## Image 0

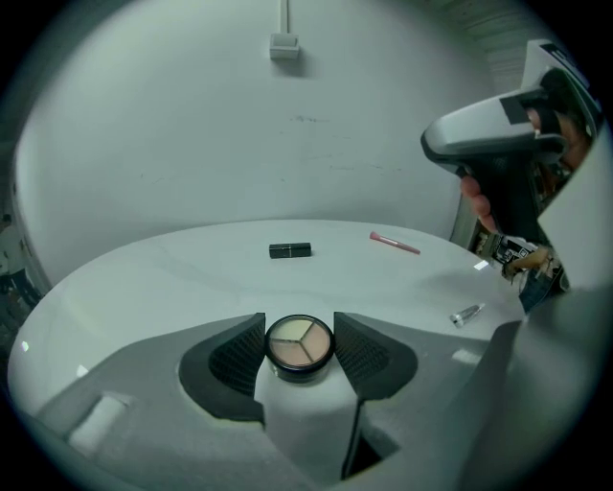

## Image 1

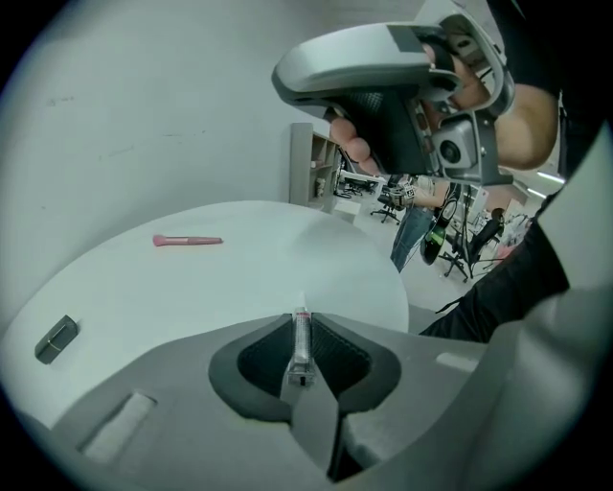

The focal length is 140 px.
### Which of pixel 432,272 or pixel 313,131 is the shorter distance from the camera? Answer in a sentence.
That would be pixel 313,131.

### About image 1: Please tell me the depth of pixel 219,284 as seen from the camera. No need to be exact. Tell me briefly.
5 inches or so.

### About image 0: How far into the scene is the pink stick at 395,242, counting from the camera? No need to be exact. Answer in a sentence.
I'd say 11 inches.

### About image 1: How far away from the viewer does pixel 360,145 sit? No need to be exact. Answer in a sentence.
It's about 4 inches away.

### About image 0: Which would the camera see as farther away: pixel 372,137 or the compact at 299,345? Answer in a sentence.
My answer is pixel 372,137.

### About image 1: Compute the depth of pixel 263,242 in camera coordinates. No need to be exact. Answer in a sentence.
The camera is 8 inches from pixel 263,242.

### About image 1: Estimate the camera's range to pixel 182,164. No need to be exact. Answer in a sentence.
It's roughly 12 inches from the lens.

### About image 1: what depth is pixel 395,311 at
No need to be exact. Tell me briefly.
Around 5 inches.

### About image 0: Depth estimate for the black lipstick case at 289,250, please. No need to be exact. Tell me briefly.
10 inches from the camera.

